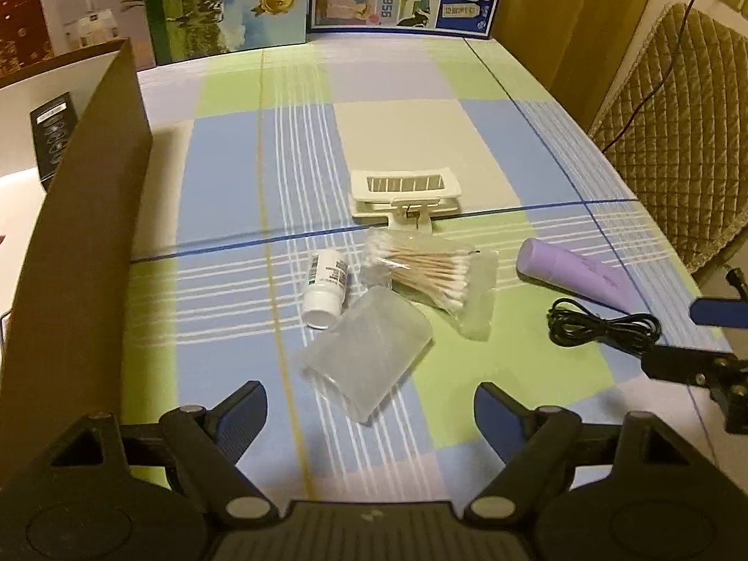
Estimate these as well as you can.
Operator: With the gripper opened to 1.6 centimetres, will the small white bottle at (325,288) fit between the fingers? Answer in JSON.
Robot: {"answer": false}
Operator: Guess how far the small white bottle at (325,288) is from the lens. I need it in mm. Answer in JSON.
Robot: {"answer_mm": 260}
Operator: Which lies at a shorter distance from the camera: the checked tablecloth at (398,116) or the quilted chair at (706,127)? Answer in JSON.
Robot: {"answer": "checked tablecloth"}
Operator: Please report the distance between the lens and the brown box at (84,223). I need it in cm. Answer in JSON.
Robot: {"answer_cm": 20.0}
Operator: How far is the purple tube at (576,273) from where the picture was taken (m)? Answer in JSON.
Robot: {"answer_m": 0.290}
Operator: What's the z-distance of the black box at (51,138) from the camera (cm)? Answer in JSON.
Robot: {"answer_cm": 23.7}
